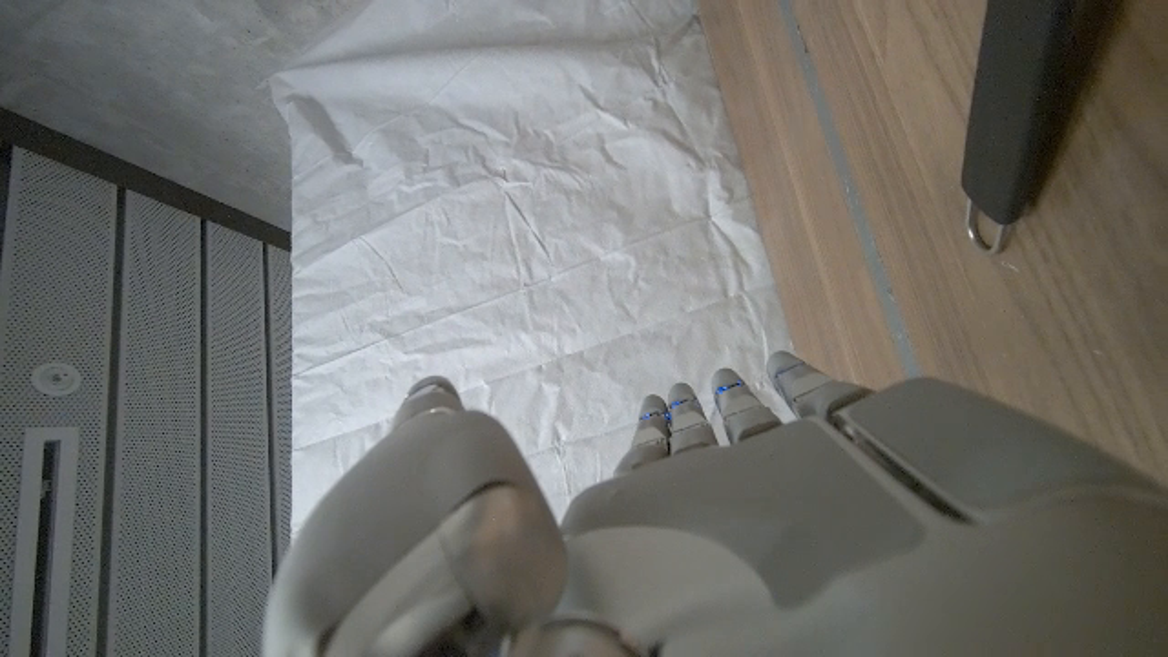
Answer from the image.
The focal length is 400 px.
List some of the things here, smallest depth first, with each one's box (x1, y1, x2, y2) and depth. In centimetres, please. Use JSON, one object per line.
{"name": "black handle", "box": [962, 0, 1071, 226], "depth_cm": 13.5}
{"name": "white crumpled sheet", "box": [270, 0, 788, 527], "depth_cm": 65.1}

